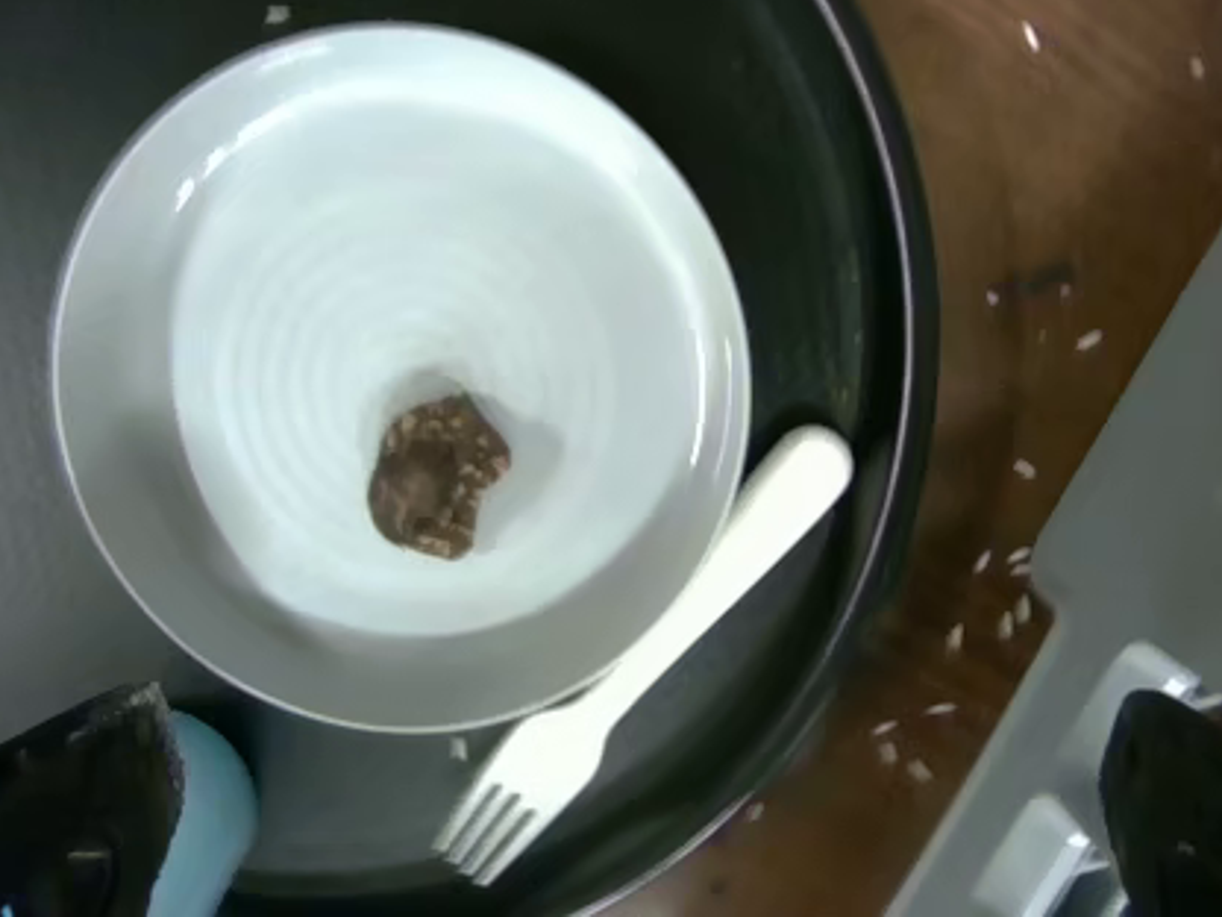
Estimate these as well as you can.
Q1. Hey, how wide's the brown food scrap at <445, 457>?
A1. That'd be about 1.1 inches.

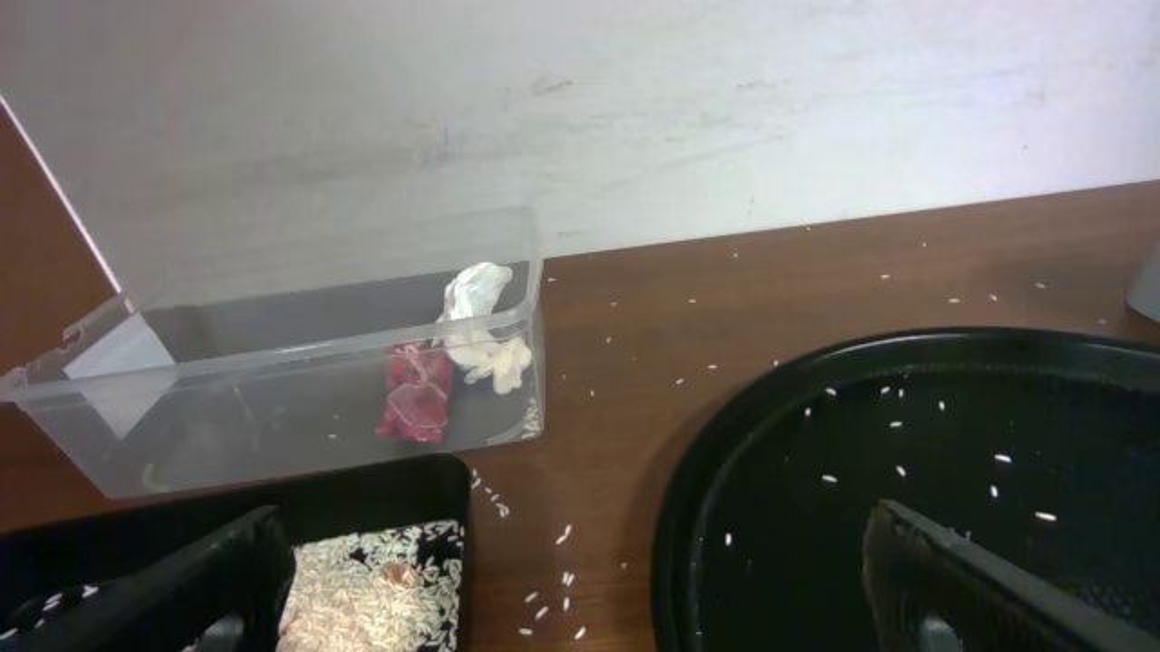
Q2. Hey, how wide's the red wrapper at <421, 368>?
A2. That'd be about 1.4 inches.

